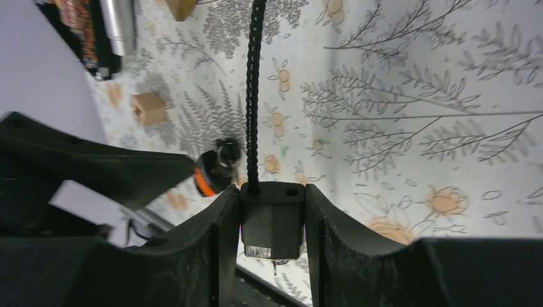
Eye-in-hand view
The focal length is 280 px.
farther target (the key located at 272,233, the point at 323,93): the point at 323,93
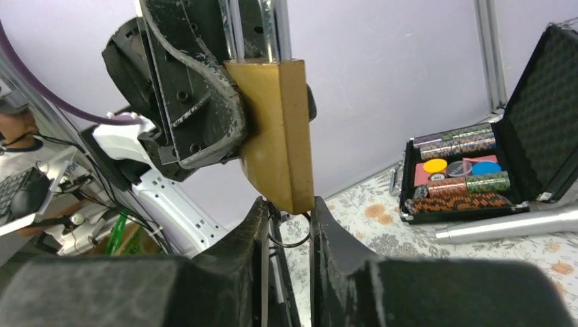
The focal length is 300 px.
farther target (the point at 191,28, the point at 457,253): the point at 457,253
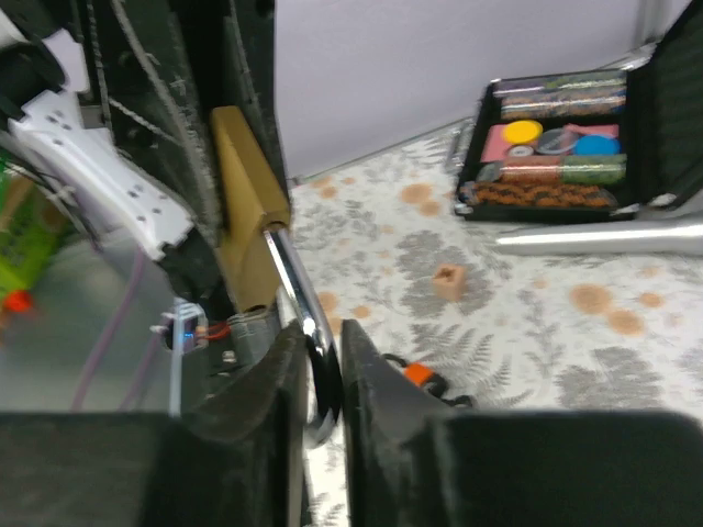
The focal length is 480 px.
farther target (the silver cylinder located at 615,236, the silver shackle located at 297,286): the silver cylinder
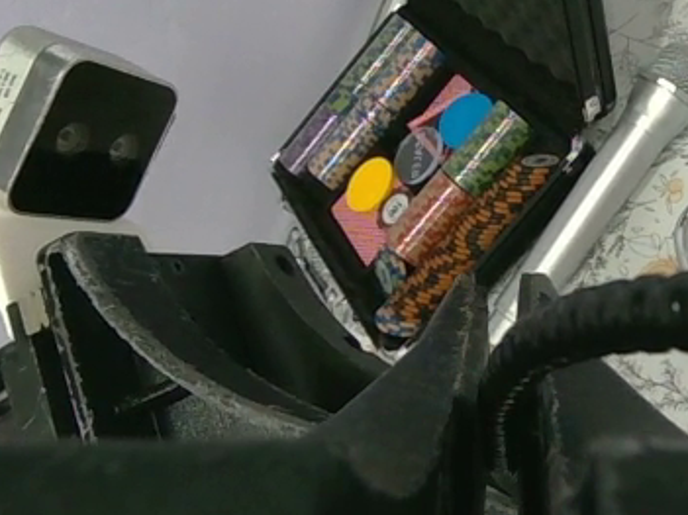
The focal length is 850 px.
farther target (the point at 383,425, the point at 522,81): the point at 522,81
